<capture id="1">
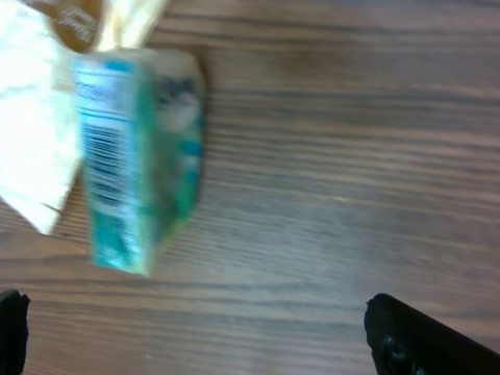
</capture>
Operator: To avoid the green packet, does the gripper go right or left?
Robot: Right
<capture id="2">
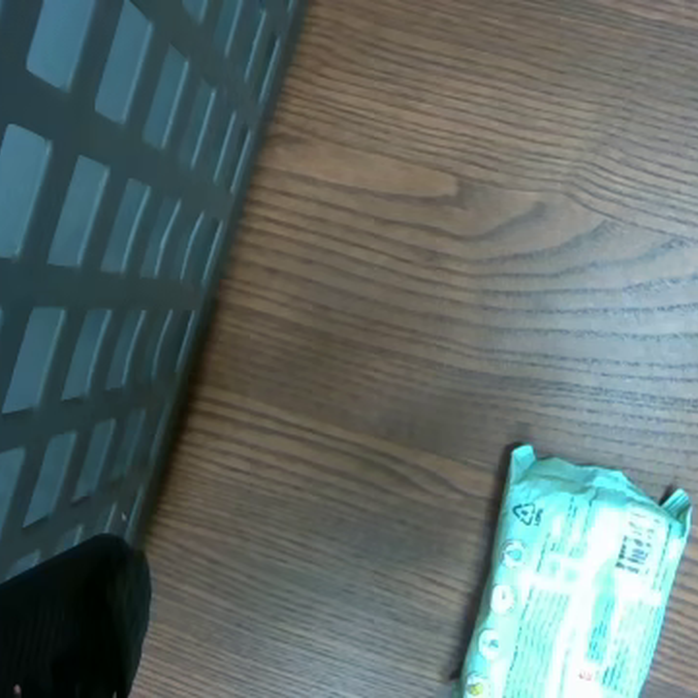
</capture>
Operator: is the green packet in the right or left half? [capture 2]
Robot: Right
